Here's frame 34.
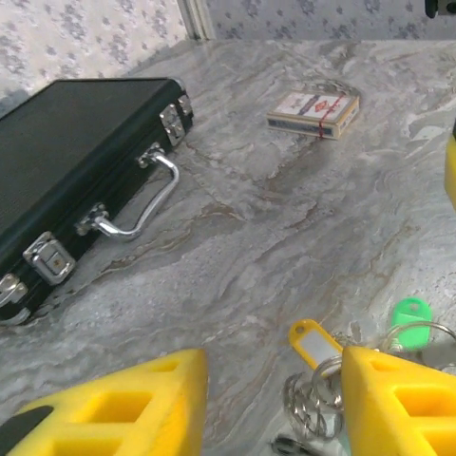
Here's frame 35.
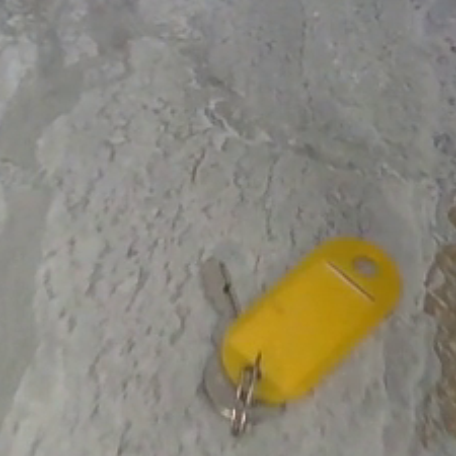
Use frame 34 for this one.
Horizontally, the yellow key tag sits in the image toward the right.
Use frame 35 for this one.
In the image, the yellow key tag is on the right.
